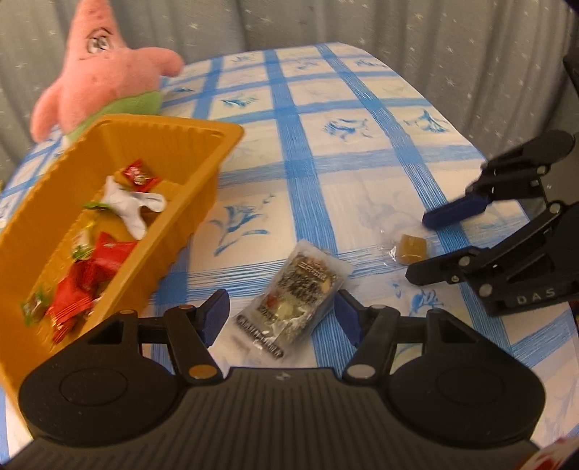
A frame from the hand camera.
[request] the spot at (201, 277) vs the spot at (401, 92), which is further away
(1) the spot at (201, 277)
(2) the spot at (401, 92)
[reply] (2)
[request] Along the viewing direction, how far away is the spot at (328, 362)?
(1) 15.3 centimetres
(2) 52.9 centimetres
(3) 8.2 centimetres
(4) 28.4 centimetres
[reply] (1)
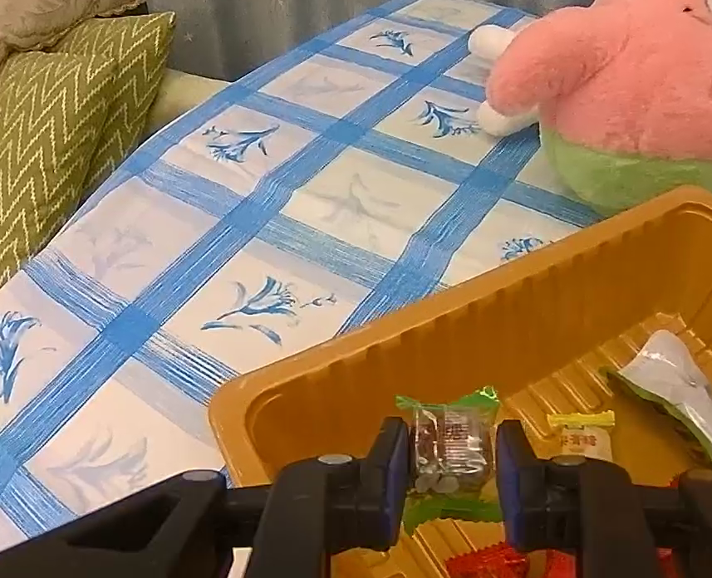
[request] the spot at (53, 503) vs the spot at (601, 345), which is further away
(1) the spot at (53, 503)
(2) the spot at (601, 345)
[reply] (2)
[request] Along the viewing direction, how far away is the spot at (195, 369)?
(1) 31.8 centimetres
(2) 17.1 centimetres
[reply] (1)
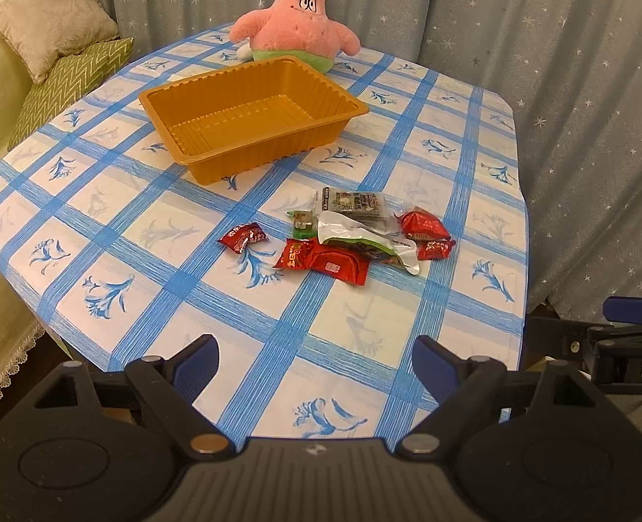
[request] the spot at (318, 141) vs the spot at (373, 25), which is further away
(1) the spot at (318, 141)
(2) the spot at (373, 25)
[reply] (2)
[request] Along the viewing direction, how far away is the spot at (349, 293)?
(1) 8.3 centimetres
(2) 35.6 centimetres
(3) 17.1 centimetres
(4) 4.0 centimetres
[reply] (2)
